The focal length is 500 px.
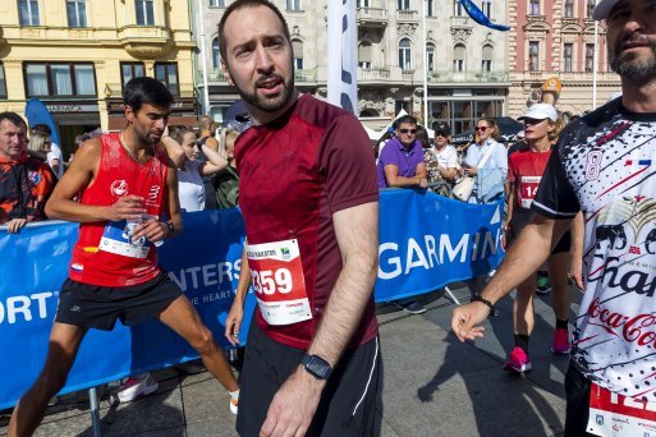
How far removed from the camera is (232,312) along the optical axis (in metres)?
2.48

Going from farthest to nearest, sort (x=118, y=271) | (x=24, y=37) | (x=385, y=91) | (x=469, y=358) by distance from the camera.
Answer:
(x=385, y=91)
(x=24, y=37)
(x=469, y=358)
(x=118, y=271)

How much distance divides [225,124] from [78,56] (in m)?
23.9

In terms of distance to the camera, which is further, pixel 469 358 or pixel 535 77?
pixel 535 77

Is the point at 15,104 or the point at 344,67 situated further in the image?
the point at 15,104

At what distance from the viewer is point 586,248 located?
1.80 m

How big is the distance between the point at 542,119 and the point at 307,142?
348 cm

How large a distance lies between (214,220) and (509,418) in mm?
2503

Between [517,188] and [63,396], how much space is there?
14.0ft

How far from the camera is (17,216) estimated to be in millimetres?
4032

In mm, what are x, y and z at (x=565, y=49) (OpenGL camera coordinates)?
(18153, 13022, -39762)

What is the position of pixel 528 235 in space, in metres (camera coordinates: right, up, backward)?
(0.79, -0.07, -2.05)

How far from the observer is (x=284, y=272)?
1.81 meters

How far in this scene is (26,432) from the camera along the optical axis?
8.38 feet

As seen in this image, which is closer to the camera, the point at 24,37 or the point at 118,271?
the point at 118,271

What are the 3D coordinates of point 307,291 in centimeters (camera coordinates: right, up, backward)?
(-8, -26, -180)

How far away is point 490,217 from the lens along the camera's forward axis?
5.87m

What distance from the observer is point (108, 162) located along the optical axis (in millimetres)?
2917

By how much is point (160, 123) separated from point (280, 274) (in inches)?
64.4

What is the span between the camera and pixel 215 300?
3995 mm

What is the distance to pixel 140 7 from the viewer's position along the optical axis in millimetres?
28001

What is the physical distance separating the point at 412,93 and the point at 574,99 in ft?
44.4

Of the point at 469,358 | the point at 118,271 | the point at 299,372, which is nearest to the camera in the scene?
the point at 299,372
